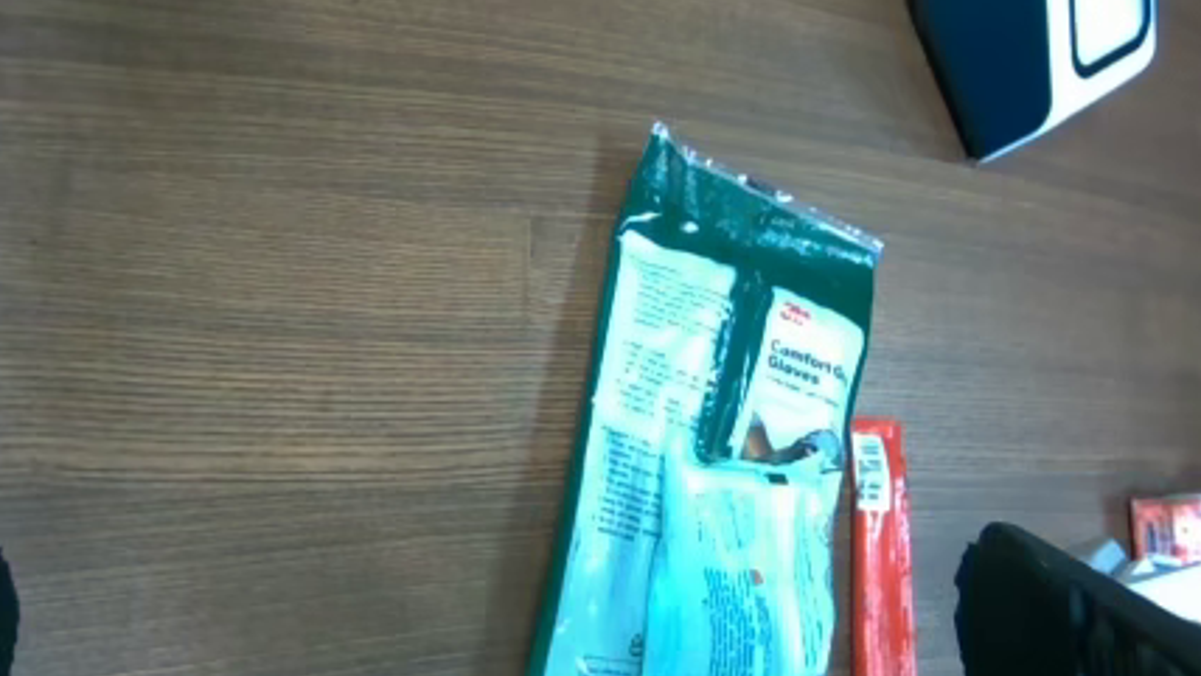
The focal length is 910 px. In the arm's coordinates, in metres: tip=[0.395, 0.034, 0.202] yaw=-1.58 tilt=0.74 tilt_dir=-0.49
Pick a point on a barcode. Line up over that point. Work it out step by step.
Barcode: at (868, 444)
Spot straight below the gripper: (224, 475)
Offset right in the picture ~ 0.273 m
Offset up in the picture ~ 0.011 m
Picture right, in the arm's axes = (cos(yaw), sin(yaw)) = (cos(-1.58), sin(-1.58)) = (-0.009, -1.000)
Picture up, in the arm's axes = (-sin(yaw), cos(yaw)) = (1.000, -0.009)
Move = offset right * picture right + offset up * picture up = 0.273 * (-0.009, -1.000) + 0.011 * (1.000, -0.009) = (0.009, -0.273) m
Goal = tip + move = (0.395, 0.034) + (0.009, -0.273) = (0.404, -0.239) m
Length of the move = sqrt(0.009**2 + (-0.273)**2) = 0.273 m
Already lined up (within 0.02 m)? 0.273 >= 0.02, so no
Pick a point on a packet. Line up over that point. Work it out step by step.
Packet: at (688, 604)
Spot straight below the gripper: (224, 475)
Offset right in the picture ~ 0.155 m
Offset up in the picture ~ -0.044 m
Picture right, in the arm's axes = (cos(yaw), sin(yaw)) = (cos(-1.58), sin(-1.58)) = (-0.009, -1.000)
Picture up, in the arm's axes = (-sin(yaw), cos(yaw)) = (1.000, -0.009)
Move = offset right * picture right + offset up * picture up = 0.155 * (-0.009, -1.000) + (-0.044) * (1.000, -0.009) = (-0.045, -0.155) m
Goal = tip + move = (0.395, 0.034) + (-0.045, -0.155) = (0.350, -0.121) m
Length of the move = sqrt((-0.045)**2 + (-0.155)**2) = 0.161 m
Already lined up (within 0.02 m)? 0.161 >= 0.02, so no
